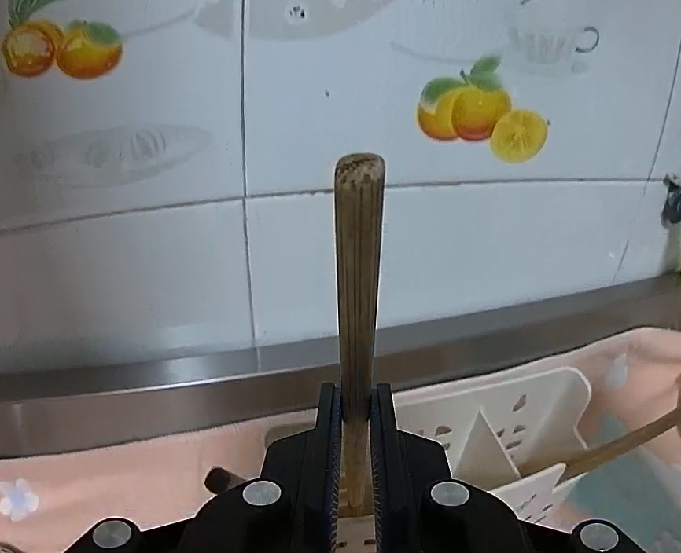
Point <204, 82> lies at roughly 22.3 cm from the camera.
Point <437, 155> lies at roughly 28.4 cm from the camera.
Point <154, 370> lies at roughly 29.9 cm from the camera.
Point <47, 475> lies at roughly 28.9 cm from the camera.
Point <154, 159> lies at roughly 23.7 cm from the camera.
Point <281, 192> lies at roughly 27.0 cm from the camera.
